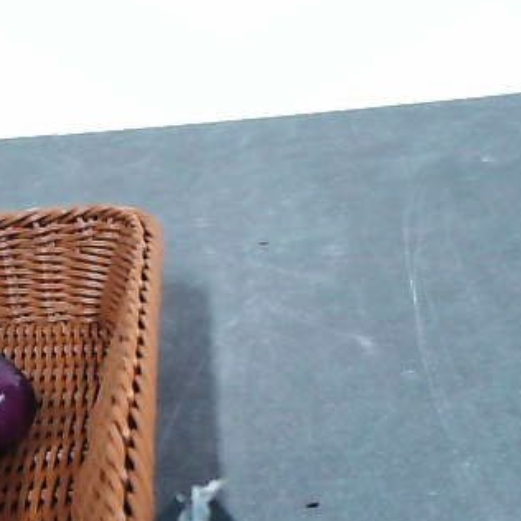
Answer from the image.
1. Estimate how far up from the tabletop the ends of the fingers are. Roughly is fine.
12 centimetres
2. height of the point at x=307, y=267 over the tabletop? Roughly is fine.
0 centimetres
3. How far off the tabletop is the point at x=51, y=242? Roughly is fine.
5 centimetres
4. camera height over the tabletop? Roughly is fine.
21 centimetres
